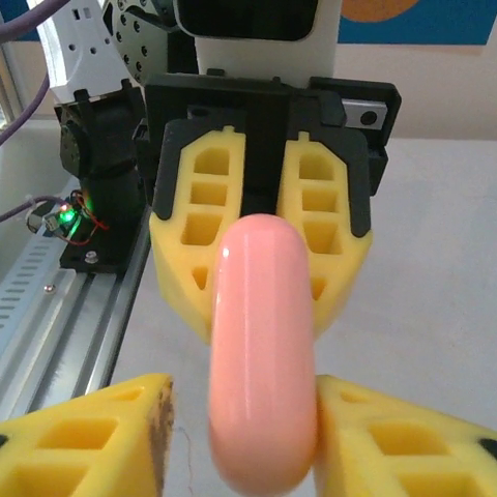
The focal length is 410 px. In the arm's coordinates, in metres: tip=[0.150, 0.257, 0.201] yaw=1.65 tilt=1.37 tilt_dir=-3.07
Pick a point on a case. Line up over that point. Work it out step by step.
Case: at (262, 343)
Spot straight below the gripper: (239, 393)
Gap right in the image ≈ 0.004 m
Gap up in the image ≈ -0.004 m
Image right, in the arm's axes = (cos(yaw), sin(yaw)) = (cos(1.65), sin(1.65)) = (-0.079, 0.997)
Image up, in the arm's axes = (-sin(yaw), cos(yaw)) = (-0.997, -0.079)
Move = gap right × image right + gap up × image up = 0.004 × (-0.079, 0.997) + (-0.004) × (-0.997, -0.079) = (0.004, 0.004) m
Target = tip + move = (0.150, 0.257) + (0.004, 0.004) = (0.154, 0.261) m
Length of the move = √(0.004² + 0.004²) = 0.006 m
Lined up before moving (within 0.02 m)? 0.006 < 0.02, so yes
